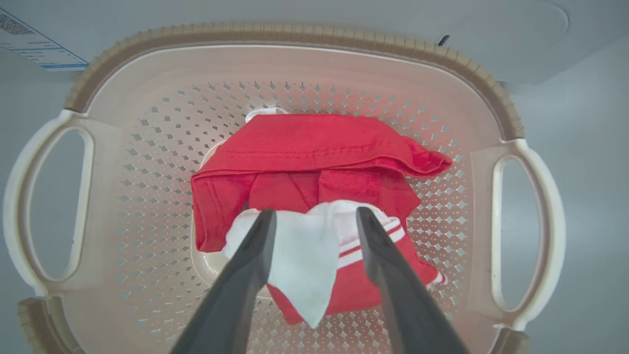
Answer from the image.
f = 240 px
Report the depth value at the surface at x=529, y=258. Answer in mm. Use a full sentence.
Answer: The surface at x=529, y=258 lies at roughly 310 mm from the camera.
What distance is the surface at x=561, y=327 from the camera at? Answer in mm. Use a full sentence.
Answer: The surface at x=561, y=327 sits 322 mm from the camera.
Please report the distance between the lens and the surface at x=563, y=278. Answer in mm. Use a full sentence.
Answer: The camera sees the surface at x=563, y=278 at a depth of 323 mm.
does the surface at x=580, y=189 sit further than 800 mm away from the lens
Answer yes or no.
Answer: No
